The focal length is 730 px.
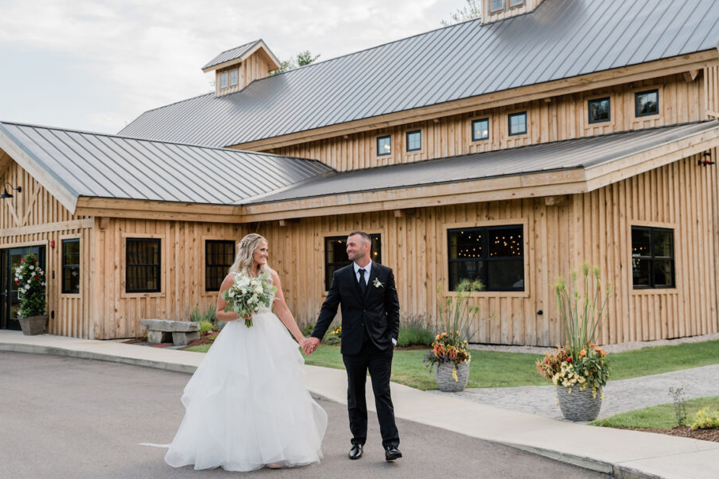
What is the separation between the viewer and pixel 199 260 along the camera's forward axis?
719 inches

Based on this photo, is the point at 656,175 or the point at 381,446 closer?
the point at 381,446

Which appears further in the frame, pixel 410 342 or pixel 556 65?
pixel 556 65

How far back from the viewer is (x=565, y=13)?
20513mm

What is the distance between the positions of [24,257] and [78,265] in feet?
7.85

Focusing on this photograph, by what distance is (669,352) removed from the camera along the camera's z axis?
13.5m

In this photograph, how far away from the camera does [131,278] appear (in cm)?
1702

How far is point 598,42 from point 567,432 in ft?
42.7

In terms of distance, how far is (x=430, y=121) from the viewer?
789 inches

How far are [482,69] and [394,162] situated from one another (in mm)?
3540

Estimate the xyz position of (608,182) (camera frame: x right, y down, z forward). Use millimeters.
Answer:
(4317, -993, 12633)

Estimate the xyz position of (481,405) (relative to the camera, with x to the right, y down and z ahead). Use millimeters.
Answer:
(1461, 1981, 8757)

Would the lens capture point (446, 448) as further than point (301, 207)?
No

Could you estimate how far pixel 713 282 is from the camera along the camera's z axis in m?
16.8

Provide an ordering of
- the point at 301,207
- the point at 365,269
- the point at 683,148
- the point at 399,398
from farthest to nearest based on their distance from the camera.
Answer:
the point at 301,207 > the point at 683,148 > the point at 399,398 > the point at 365,269

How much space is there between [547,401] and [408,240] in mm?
7374

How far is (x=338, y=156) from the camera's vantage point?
22.7 meters

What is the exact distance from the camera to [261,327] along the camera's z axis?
647cm

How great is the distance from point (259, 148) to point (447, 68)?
7404mm

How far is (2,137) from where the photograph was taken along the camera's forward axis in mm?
18182

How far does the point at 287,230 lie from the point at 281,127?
22.8ft

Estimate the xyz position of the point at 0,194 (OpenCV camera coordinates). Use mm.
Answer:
(-9952, -1260, 20146)

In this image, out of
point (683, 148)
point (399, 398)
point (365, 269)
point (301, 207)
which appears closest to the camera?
point (365, 269)
